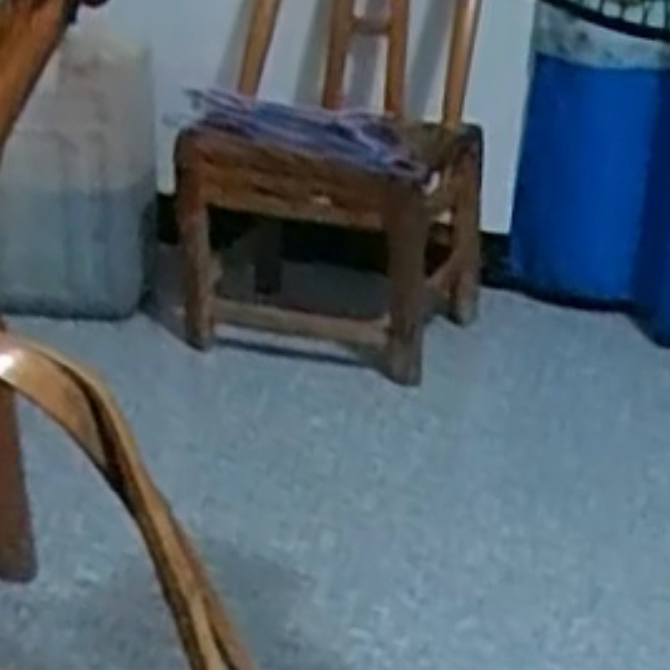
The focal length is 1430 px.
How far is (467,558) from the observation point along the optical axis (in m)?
1.471

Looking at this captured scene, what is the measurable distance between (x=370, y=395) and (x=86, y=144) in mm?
467

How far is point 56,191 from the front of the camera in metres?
1.814

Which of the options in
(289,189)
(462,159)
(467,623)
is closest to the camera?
(467,623)

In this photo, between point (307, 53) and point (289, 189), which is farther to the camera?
point (307, 53)

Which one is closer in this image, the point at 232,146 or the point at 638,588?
the point at 638,588

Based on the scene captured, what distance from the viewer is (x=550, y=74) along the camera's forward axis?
1832 millimetres

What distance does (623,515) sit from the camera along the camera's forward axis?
152.3 centimetres

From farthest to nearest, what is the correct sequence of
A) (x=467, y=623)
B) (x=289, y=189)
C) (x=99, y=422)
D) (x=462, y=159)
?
(x=462, y=159) → (x=289, y=189) → (x=467, y=623) → (x=99, y=422)

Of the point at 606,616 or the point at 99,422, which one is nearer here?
the point at 99,422

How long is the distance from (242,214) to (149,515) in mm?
1202

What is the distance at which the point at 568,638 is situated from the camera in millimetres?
1344

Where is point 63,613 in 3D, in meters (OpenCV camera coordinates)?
(-0.256, 0.264, 1.360)

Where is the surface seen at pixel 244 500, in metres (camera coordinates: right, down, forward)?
(-0.096, 0.176, 1.521)

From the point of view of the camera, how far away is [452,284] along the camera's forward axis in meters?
1.888

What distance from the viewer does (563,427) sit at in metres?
1.694

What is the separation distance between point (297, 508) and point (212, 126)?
48.9 cm

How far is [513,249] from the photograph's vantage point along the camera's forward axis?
201.3 cm

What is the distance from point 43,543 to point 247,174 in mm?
528

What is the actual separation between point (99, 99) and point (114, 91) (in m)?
0.026

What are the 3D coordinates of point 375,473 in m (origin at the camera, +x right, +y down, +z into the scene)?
(0.045, 0.155, 1.601)

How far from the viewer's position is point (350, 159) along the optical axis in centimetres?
165.5

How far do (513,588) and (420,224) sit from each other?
553mm
